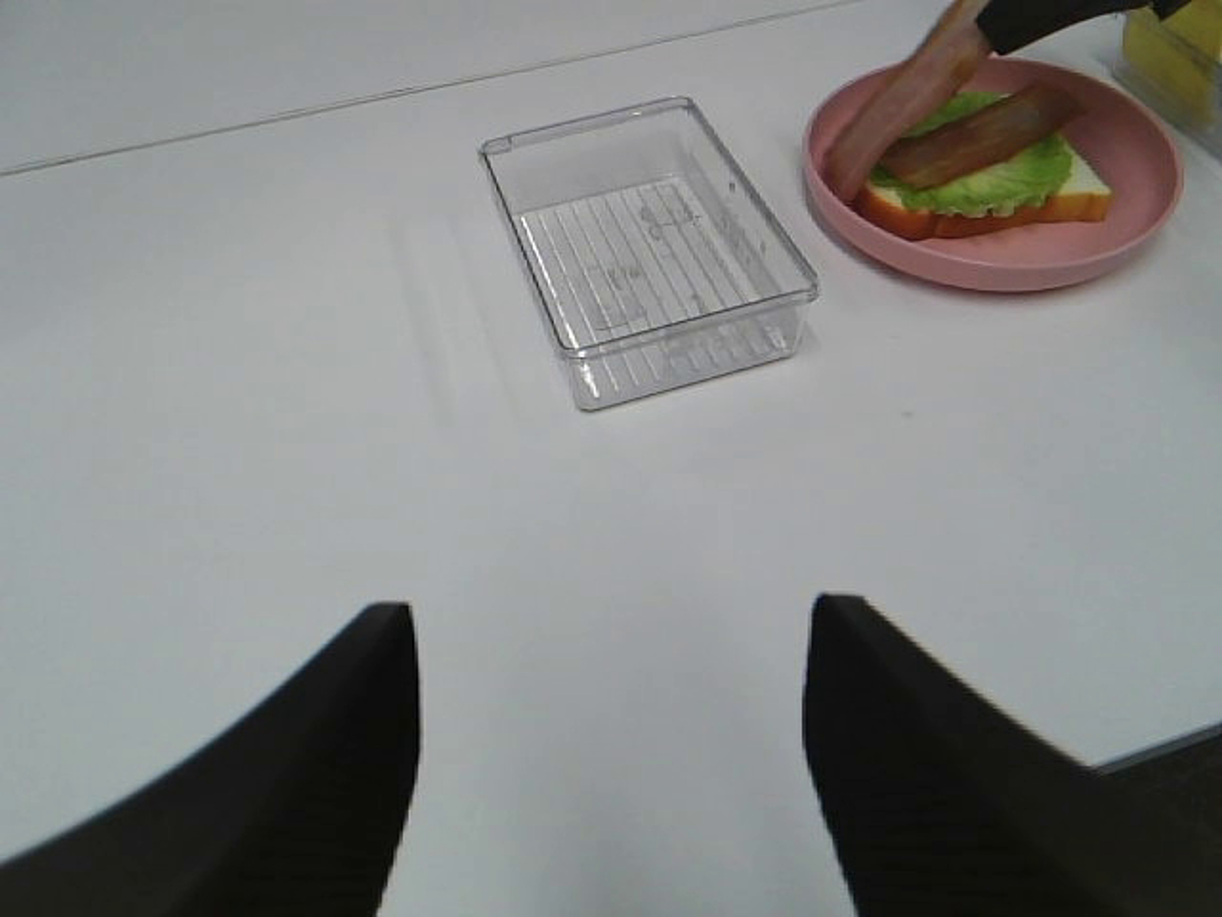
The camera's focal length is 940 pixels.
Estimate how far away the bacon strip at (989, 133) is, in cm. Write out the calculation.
Real size ~ 12.1 cm
Edge pixels: (893, 174), (1073, 99)
Size in pixels = sqrt((1073 - 893)**2 + (174 - 99)**2) = 195 px
Distance = focal length * real size / size in pixels = 940 * 12.1 / 195 = 58.3 cm
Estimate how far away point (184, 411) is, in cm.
49.1
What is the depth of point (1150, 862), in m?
0.064
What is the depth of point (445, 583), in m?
0.414
